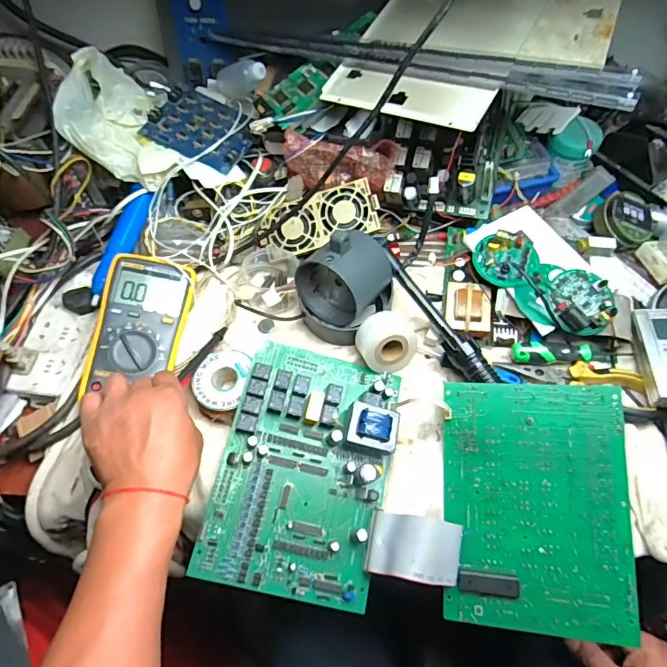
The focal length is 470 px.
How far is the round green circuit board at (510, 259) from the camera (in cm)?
52.4
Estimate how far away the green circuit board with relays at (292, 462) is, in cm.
44.8
